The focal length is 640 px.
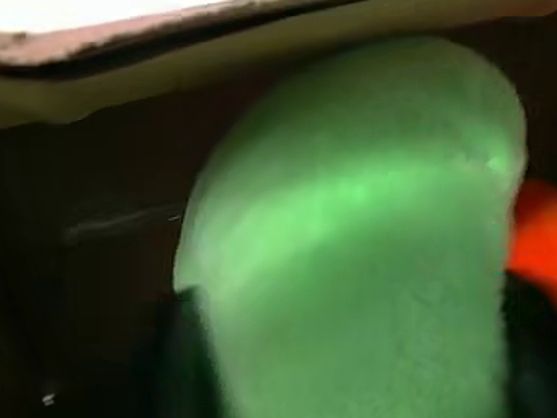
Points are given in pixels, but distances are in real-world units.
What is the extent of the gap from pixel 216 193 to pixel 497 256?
3.7cm

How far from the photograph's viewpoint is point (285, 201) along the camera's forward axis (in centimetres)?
7.9

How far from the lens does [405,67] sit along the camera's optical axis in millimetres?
82

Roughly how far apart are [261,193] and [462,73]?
3.0 centimetres

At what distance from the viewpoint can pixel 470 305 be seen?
0.076m

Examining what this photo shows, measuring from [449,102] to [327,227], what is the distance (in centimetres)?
2.1

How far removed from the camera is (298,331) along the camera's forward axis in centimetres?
7.7

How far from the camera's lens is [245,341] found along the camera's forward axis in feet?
0.260

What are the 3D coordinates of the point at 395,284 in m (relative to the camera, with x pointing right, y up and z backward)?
(0.014, -0.009, -0.076)

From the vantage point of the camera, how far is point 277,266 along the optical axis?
80 mm

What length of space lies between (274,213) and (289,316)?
0.042 ft

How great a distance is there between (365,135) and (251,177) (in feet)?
0.051

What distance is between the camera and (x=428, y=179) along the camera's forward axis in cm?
7.7

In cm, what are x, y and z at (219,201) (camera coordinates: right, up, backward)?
(-0.8, 0.1, -8.6)

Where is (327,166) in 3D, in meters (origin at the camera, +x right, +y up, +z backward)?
(0.006, 0.005, -0.078)

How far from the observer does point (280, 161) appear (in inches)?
3.17

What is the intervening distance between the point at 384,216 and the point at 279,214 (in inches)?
0.50

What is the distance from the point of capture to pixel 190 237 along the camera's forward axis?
0.094 metres
